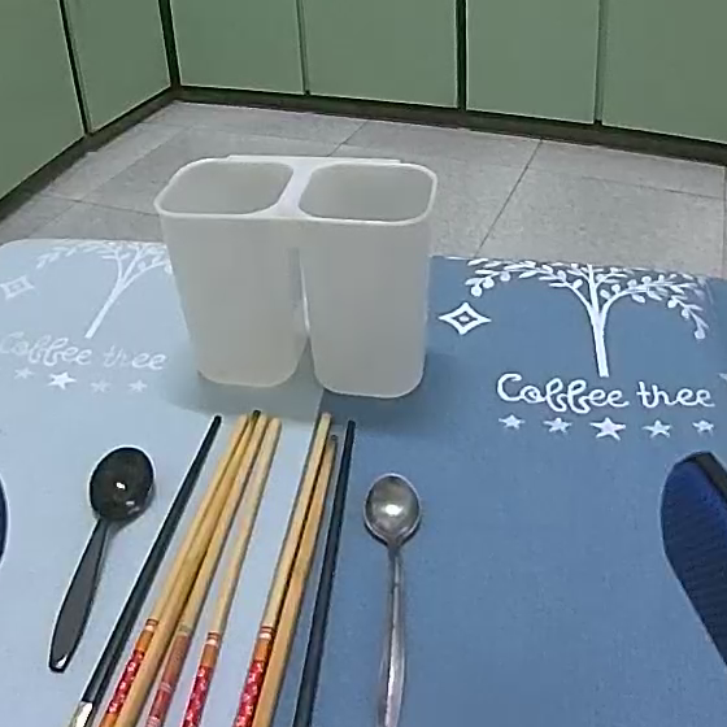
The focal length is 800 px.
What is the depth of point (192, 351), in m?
0.493
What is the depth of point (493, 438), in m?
0.433
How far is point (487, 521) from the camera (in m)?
0.382
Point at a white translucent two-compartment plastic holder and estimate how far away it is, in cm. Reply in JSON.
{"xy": [292, 253], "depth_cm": 43.3}
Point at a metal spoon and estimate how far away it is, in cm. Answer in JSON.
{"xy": [394, 505], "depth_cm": 38.8}
